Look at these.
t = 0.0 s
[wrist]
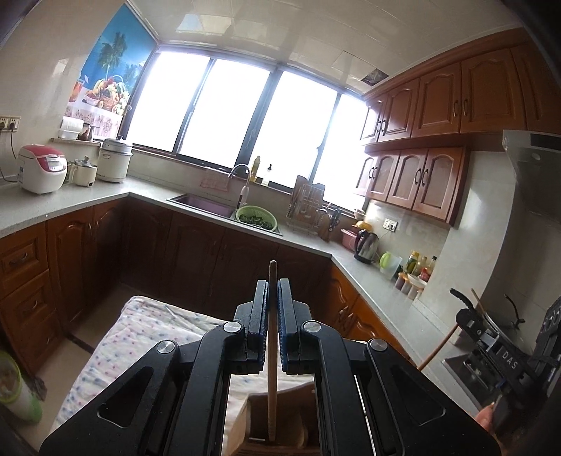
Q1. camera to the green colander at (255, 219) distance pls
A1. The depth is 1.61 m.

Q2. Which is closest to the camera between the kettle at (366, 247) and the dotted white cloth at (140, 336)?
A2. It looks like the dotted white cloth is nearer.

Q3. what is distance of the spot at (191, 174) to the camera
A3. About 1.75 m.

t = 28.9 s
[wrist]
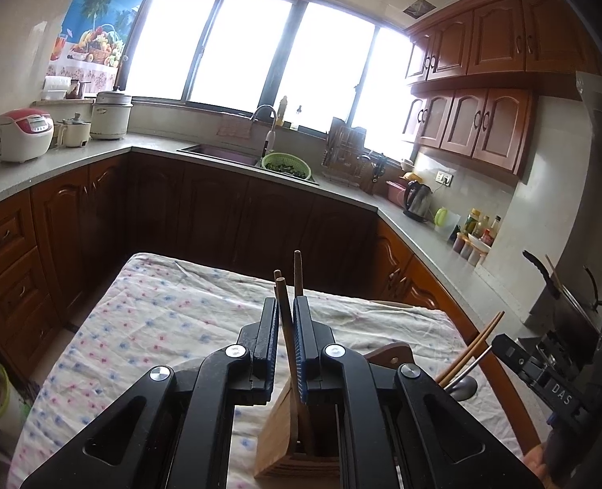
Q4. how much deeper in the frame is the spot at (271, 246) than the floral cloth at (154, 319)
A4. Just about 1.08 m.

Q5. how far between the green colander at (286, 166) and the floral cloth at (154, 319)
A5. That's roughly 1.36 m.

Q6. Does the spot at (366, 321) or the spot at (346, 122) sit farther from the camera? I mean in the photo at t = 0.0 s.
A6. The spot at (346, 122) is deeper.

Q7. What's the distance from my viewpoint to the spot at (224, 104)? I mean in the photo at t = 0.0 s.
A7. I'd say 1.81 m.

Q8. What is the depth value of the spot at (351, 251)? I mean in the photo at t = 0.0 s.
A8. The depth is 1.69 m.

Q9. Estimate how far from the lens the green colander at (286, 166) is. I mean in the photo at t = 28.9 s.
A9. Around 1.53 m.

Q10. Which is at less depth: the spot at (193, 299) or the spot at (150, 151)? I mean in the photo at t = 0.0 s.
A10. The spot at (193, 299), by the look of it.

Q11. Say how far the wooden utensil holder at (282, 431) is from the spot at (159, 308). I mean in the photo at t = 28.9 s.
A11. I get 0.29 m.

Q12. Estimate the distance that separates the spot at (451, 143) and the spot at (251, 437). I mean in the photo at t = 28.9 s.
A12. Looks like 1.49 m.

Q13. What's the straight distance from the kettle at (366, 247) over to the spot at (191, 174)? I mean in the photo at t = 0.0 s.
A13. Somewhere around 1.55 m.

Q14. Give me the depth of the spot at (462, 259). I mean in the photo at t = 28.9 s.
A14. Close to 0.99 m.

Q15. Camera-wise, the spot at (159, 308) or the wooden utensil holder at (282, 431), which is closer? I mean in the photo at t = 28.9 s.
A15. The wooden utensil holder at (282, 431) is the nearer one.

